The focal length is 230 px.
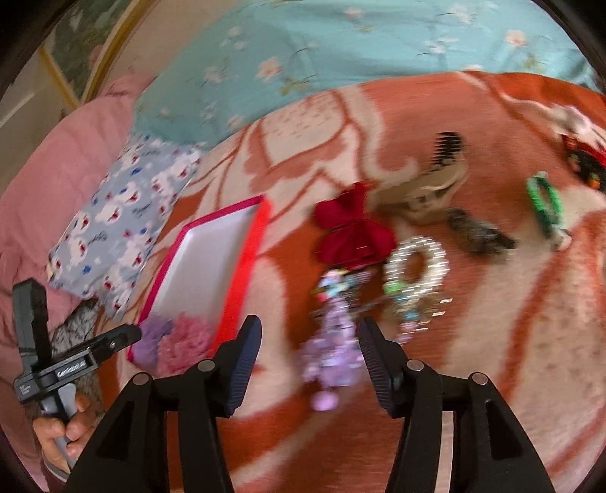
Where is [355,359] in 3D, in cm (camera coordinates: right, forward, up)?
(3.5, 15.8, -7.2)

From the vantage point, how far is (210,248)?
36.8 centimetres

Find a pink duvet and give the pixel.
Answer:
[49,167]

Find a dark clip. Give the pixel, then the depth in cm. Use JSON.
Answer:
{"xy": [477, 231], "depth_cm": 16.1}

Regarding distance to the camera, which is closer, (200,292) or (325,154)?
(200,292)

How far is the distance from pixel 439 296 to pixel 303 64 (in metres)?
0.495

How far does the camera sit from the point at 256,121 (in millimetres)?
476

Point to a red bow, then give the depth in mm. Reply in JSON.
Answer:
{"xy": [352, 231], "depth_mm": 249}

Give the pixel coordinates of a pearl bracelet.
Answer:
(417, 266)

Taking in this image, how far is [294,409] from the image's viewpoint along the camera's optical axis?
17.2 centimetres

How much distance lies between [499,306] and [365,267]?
13.7cm

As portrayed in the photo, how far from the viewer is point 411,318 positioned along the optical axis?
161mm

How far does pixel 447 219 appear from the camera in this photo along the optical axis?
199 mm

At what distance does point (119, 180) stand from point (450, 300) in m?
0.709

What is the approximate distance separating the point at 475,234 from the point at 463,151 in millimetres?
145

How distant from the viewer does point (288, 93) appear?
42.6cm

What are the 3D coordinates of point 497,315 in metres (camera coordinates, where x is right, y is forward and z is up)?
(0.138, 0.123, -0.039)

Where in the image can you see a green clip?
[545, 205]

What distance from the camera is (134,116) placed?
0.527 m

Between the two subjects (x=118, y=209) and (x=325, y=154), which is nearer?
(x=325, y=154)

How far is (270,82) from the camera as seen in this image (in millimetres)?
406
